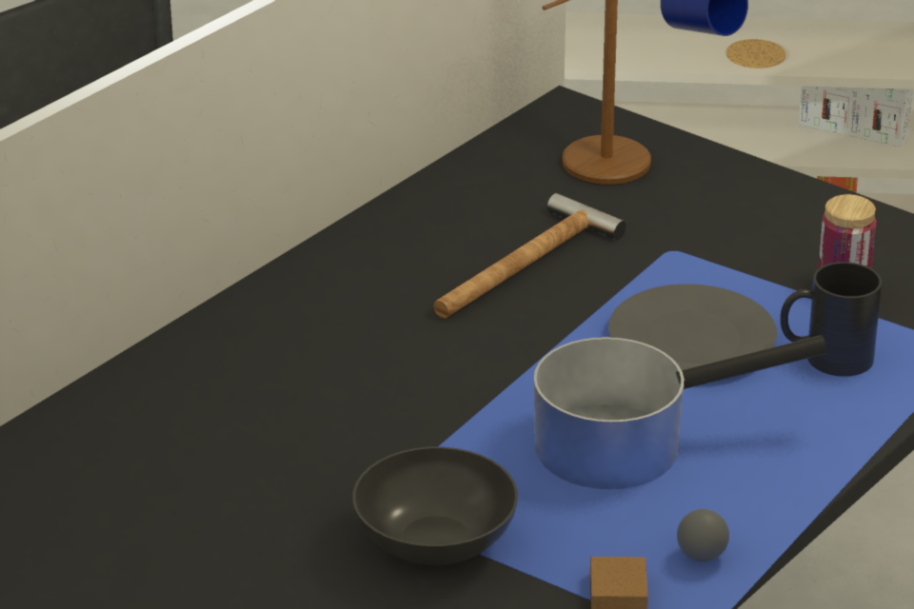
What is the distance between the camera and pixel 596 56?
160.66 inches

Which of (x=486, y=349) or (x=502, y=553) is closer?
(x=502, y=553)

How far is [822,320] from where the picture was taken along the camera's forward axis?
121.00 inches

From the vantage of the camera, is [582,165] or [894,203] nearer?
[582,165]

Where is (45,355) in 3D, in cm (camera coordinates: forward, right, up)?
(304.2, -48.5, -6.0)

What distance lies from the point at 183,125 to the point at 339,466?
46.9 cm

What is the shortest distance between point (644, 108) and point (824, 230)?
1116 millimetres

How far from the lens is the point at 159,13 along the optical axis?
3.958 metres

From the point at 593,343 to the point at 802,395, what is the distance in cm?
26.7

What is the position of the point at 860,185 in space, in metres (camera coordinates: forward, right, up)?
(5.052, 0.788, 0.234)

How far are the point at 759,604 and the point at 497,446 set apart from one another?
1112mm

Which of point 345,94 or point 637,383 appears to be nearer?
point 637,383

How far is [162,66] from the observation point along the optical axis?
3.032 metres

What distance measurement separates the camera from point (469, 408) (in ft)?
10.001

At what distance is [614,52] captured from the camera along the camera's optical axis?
11.289 feet

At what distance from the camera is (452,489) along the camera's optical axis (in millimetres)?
2880

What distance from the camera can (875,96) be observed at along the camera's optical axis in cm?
413.3
